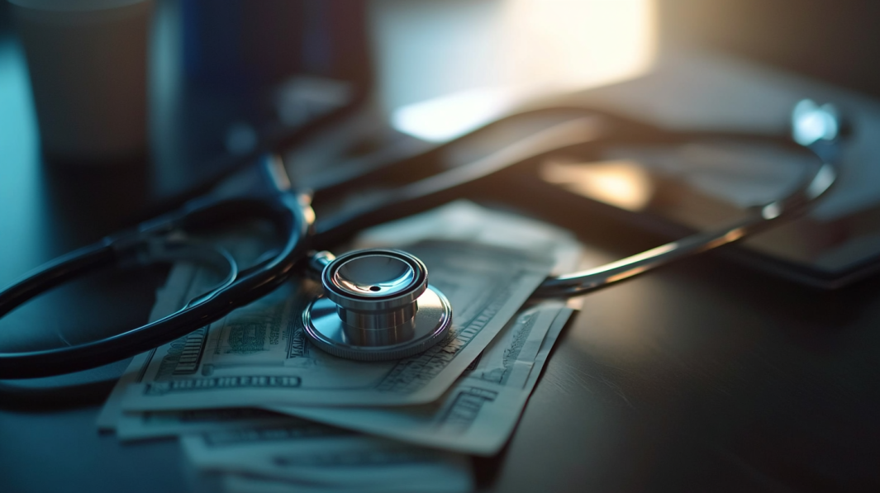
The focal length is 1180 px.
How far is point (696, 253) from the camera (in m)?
0.42
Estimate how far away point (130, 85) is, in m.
0.48
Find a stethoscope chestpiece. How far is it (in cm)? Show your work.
Position in the image: (377, 306)
Edges: (302, 312), (449, 305)
Span in pixels = sqrt((449 - 302)**2 + (312 - 305)**2) = 147 px
Physical span ~ 4.5 cm
Depth = focal length * physical span / span in pixels = 1180 * 4.5 / 147 = 36.1 cm
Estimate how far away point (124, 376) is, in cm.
35.5
